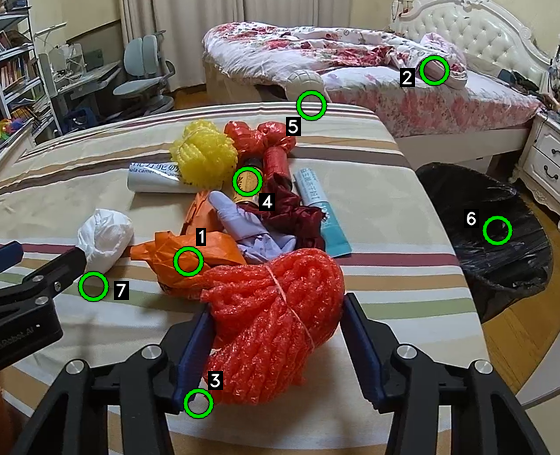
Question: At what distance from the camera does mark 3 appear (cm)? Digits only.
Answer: 11.8

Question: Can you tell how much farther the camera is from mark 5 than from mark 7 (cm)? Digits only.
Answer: 23.8

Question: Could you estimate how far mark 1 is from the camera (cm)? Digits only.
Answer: 14.2

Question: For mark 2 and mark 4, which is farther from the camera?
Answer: mark 2

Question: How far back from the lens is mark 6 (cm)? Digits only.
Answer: 38.2

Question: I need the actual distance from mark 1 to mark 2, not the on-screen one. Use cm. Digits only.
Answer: 98.6

